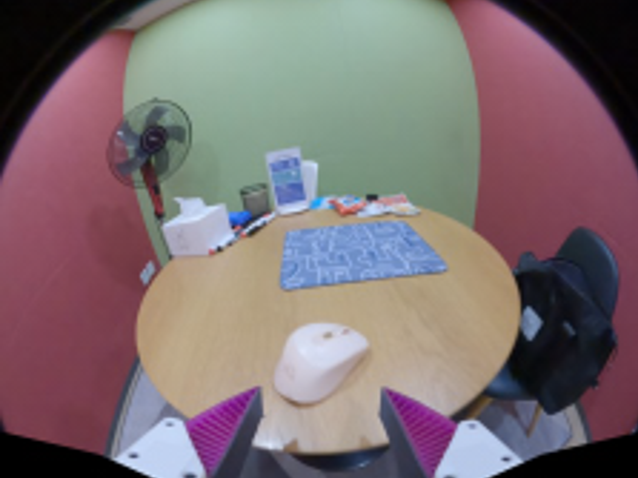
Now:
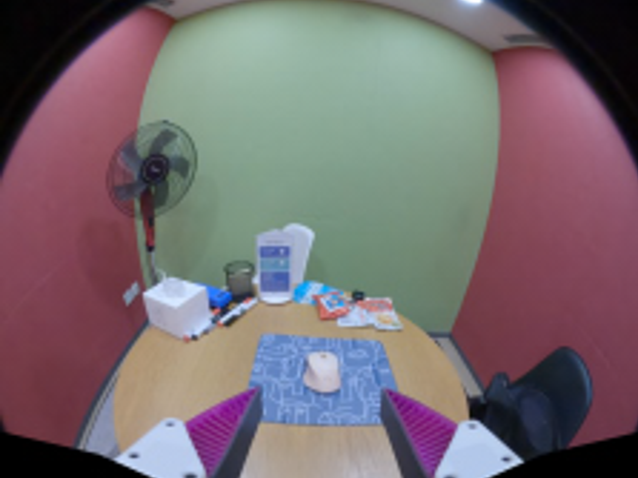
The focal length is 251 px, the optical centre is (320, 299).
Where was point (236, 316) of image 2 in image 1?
[257, 226]
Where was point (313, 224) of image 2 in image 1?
[314, 158]
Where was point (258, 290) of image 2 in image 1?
[275, 204]
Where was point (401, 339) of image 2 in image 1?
[423, 219]
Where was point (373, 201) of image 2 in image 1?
[367, 131]
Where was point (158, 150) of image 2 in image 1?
[154, 122]
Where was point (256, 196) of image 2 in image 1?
[253, 148]
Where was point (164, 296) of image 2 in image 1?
[184, 219]
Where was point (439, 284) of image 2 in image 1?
[448, 203]
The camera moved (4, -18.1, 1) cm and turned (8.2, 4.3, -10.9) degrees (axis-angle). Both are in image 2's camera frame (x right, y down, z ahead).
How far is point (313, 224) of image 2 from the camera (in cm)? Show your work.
Same point in image 1: (314, 158)
Lens distortion: too large to triangulate
Depth by eye: about 143.2 cm
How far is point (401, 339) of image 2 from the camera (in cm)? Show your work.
Same point in image 1: (423, 219)
Lens distortion: too large to triangulate
Depth by eye: about 64.5 cm
